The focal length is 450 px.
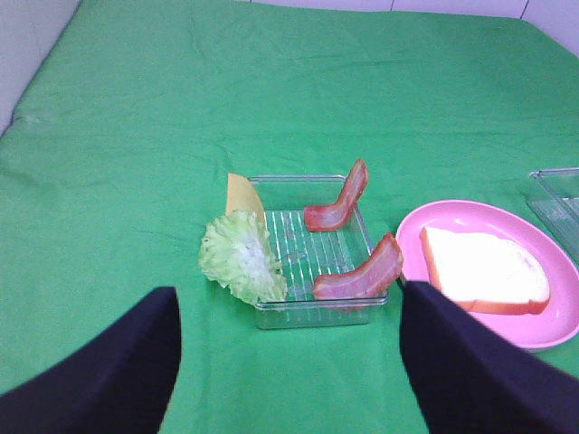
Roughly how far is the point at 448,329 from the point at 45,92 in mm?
799

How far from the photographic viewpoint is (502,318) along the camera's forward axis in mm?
486

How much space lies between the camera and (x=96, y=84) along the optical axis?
30.44 inches

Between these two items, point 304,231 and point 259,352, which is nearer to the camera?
point 259,352

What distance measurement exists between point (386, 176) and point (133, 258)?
370 mm

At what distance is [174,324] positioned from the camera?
0.372ft

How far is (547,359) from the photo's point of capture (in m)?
0.459

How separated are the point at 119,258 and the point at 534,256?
48.9 cm

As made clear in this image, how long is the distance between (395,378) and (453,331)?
0.371 metres

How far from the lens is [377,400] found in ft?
1.336

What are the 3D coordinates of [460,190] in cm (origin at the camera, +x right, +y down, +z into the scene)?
(25.1, -1.0, 65.4)

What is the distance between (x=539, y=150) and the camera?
758 millimetres

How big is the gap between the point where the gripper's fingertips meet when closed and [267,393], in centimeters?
31.5

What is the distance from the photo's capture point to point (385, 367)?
0.432m

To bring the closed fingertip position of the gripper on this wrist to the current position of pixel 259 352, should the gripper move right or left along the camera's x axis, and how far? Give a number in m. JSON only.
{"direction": "left", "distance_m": 0.027}

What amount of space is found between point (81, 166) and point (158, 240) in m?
0.180

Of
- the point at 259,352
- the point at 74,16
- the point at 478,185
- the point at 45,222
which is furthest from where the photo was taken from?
the point at 74,16

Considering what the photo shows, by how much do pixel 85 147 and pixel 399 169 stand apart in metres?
0.459

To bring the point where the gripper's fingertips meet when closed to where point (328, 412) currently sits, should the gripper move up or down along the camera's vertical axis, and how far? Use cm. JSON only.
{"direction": "down", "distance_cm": 15.7}

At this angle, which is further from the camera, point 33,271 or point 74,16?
point 74,16

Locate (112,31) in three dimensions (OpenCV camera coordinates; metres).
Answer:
(-0.366, -0.348, 0.944)

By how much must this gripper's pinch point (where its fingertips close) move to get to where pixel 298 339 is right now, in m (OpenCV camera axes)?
(0.010, 0.110, 0.323)

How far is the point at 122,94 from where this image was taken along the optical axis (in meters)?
0.760

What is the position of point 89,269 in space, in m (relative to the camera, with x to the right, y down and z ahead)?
(-0.213, 0.078, 0.482)

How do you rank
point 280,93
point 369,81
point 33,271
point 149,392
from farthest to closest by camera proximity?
point 369,81 > point 280,93 > point 33,271 > point 149,392

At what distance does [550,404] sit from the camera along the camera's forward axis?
0.065 m

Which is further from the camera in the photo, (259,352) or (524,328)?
(524,328)
